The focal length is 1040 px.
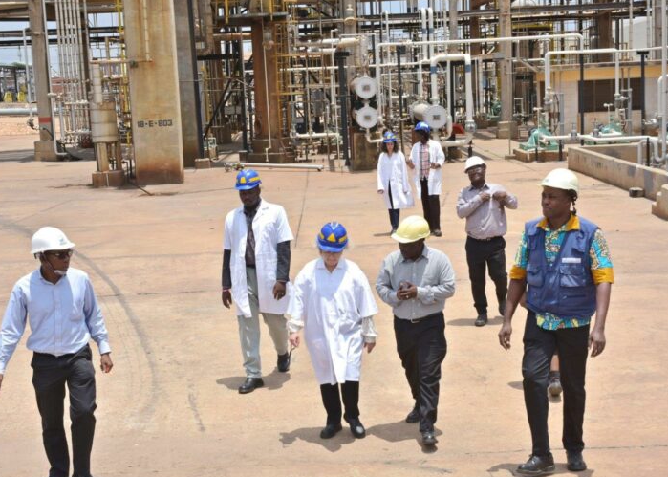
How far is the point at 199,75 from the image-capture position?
3115cm

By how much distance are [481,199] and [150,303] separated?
404 cm

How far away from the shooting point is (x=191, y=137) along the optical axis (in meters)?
28.8

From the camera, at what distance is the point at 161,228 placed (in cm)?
1704

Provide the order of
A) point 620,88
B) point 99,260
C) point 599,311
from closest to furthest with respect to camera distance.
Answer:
1. point 599,311
2. point 99,260
3. point 620,88

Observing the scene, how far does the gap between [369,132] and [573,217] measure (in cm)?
2035

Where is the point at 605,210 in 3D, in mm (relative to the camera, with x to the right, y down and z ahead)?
(4337, -443, 16649)

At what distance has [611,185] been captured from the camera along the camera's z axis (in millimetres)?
19998

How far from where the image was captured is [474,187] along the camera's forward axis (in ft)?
31.5

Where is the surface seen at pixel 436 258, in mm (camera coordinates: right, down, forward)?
(656, 129, 6666)

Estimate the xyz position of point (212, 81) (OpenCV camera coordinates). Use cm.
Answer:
(-437, -564, 3734)

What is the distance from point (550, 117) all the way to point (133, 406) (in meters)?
21.2

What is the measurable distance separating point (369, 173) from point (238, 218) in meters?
17.2

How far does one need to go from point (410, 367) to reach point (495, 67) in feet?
129

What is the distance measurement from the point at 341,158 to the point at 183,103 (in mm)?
4940

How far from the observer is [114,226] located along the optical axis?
58.0 feet

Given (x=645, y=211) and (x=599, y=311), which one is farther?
(x=645, y=211)

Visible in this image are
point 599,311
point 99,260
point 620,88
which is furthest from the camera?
point 620,88

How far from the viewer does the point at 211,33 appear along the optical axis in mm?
32354

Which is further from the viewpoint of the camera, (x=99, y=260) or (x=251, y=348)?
(x=99, y=260)

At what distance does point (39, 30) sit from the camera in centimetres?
3508

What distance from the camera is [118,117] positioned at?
30.7 meters
